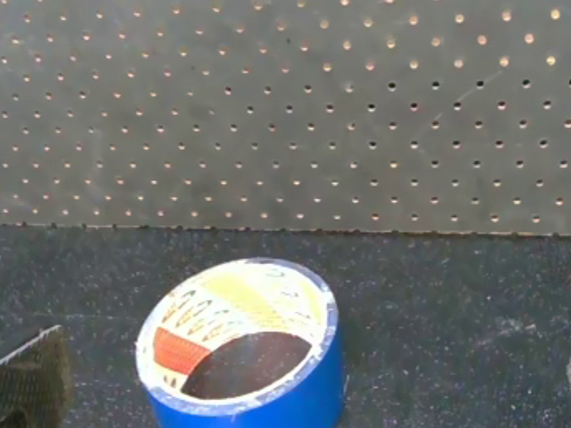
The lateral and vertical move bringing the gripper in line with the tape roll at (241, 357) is 4.5 cm left and 15.2 cm down.
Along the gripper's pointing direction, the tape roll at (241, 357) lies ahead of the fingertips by 13.0 cm.
